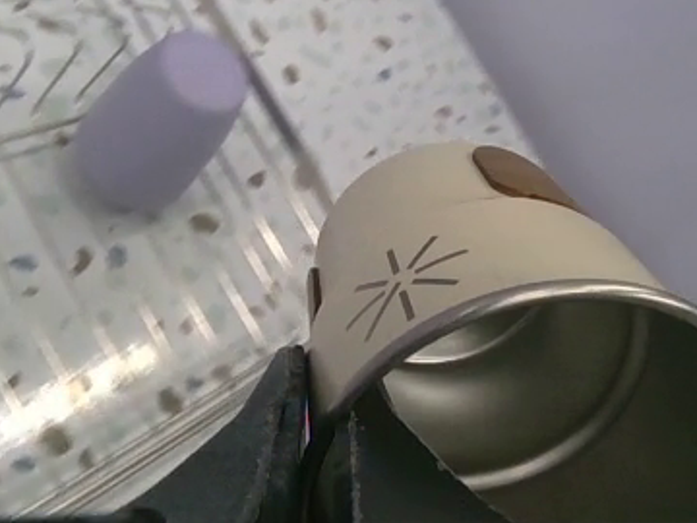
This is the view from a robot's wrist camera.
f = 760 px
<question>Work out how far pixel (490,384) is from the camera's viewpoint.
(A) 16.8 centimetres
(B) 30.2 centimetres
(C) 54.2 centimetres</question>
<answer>A</answer>
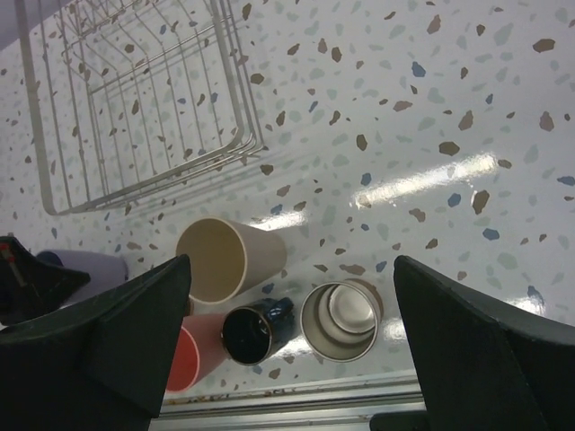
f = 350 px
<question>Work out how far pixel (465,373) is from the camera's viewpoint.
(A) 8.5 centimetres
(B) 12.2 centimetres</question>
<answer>A</answer>
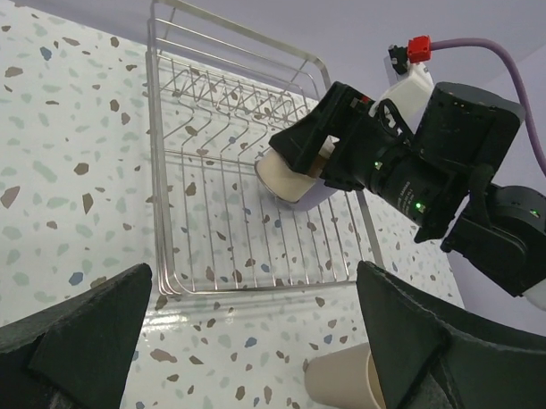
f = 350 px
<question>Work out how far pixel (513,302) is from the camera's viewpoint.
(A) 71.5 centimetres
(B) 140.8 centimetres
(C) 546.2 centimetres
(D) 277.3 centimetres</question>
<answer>A</answer>
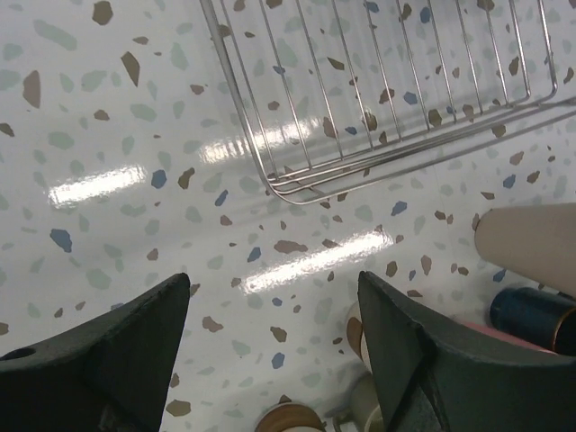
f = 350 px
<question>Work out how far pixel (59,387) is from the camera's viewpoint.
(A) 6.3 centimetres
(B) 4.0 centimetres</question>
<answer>A</answer>
